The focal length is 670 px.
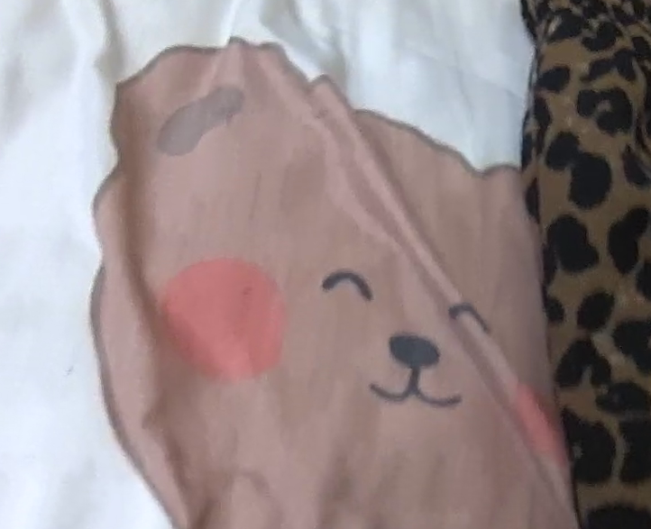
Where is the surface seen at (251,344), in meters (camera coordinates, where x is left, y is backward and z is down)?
(0.023, -0.205, 0.024)

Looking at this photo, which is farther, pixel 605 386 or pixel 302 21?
pixel 302 21

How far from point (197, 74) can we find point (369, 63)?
0.221 feet

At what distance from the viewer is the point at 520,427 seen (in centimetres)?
20.5

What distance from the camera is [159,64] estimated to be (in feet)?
0.807

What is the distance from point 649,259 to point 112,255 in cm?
17.6

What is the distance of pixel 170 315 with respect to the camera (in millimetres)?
204

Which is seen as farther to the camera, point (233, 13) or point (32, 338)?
point (233, 13)

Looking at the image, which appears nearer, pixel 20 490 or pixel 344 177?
pixel 20 490

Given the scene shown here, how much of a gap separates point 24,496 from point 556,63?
235 mm

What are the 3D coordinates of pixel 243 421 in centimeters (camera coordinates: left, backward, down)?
(2.5, -19.5, 4.6)

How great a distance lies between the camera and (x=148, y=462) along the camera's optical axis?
185 mm

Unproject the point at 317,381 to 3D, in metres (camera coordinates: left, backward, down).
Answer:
(0.002, -0.204, 0.036)

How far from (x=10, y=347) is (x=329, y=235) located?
0.109m

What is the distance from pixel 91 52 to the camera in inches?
9.51

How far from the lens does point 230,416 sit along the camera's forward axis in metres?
0.195

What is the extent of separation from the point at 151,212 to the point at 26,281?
4.7cm

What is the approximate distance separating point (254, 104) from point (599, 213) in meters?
0.126

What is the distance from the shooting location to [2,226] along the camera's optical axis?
0.209 meters

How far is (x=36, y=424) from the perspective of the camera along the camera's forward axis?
0.606 feet

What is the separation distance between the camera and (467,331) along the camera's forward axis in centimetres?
21.1
